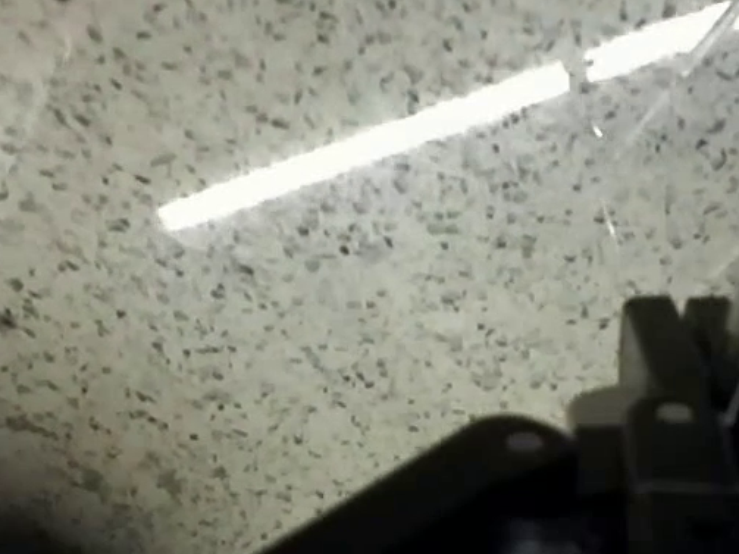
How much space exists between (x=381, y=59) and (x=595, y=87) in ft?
0.16

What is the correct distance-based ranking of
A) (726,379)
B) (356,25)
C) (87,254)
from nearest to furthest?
(726,379) < (356,25) < (87,254)

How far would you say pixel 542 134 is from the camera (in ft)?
0.81

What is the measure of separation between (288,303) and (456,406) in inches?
2.41

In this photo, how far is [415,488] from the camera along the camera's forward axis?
0.11 m

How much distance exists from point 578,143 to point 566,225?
0.083 feet

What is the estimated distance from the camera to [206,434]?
13.37 inches

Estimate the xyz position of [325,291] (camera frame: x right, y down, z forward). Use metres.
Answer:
(-0.011, 0.004, 0.292)

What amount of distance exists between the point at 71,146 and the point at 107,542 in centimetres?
17.3

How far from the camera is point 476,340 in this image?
298 mm

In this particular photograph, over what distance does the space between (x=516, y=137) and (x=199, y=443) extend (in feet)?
0.50

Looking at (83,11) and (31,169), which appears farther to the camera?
(31,169)

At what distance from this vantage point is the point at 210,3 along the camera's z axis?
235 millimetres

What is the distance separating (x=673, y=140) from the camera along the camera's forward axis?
0.804ft

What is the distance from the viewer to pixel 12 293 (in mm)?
304

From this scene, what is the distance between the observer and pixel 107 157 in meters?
0.27

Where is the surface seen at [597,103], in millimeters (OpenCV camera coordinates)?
(52, -40, 241)

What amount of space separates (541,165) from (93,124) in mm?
106

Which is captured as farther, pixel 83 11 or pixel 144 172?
pixel 144 172

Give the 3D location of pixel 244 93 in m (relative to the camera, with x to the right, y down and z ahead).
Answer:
(-0.028, -0.042, 0.250)

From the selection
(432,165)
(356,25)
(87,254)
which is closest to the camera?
(356,25)

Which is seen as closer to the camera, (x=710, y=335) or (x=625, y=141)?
(x=710, y=335)

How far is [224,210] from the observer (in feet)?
0.91
